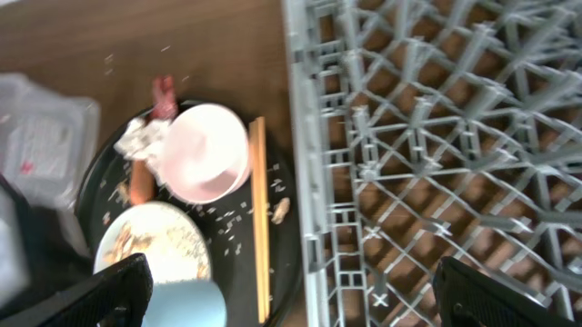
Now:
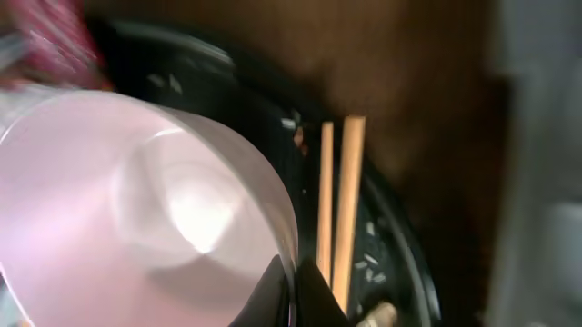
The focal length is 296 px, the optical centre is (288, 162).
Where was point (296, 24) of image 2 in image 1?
[247, 97]
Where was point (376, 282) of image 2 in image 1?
[280, 191]
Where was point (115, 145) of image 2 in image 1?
[180, 134]
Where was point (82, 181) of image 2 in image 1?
[167, 146]
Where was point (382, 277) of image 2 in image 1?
[282, 188]
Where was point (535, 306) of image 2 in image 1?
[336, 184]
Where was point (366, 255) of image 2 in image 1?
[275, 180]
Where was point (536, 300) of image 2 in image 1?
[336, 181]
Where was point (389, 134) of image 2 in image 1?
[281, 130]
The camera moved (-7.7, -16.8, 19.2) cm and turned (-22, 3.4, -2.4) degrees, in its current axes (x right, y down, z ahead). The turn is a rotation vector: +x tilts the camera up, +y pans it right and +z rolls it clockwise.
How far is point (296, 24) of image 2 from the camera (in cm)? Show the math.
In image 1: (247, 97)
Lens distortion: small
With the camera's turn undone = (247, 97) rotated by (22, -3.4, 2.4) degrees = (225, -45)
Disparity in x = 225 - 296 = -71 px
Pixels from centre = 225 - 288 = -63 px
Depth = (focal length × move right - pixels from centre × move ahead) / disparity = (296 × (-7.7) - (-63) × 19.2) / (-71) = (-2279.2 - (-1209.6)) / (-71) = -1069.6 / (-71) = 15.1 cm
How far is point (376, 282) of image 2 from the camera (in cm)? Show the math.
In image 1: (280, 191)
Lens distortion: small
With the camera's turn undone = (280, 191) rotated by (22, -3.4, 2.4) degrees = (263, 74)
Disparity in y = 74 - 282 = -208 px
Pixels from centre = 74 - 162 = -88 px
Depth = (focal length × move down - pixels from centre × move ahead) / disparity = (296 × (-16.8) - (-88) × 19.2) / (-208) = (-4972.8 - (-1689.6)) / (-208) = -3283.2 / (-208) = 15.8 cm
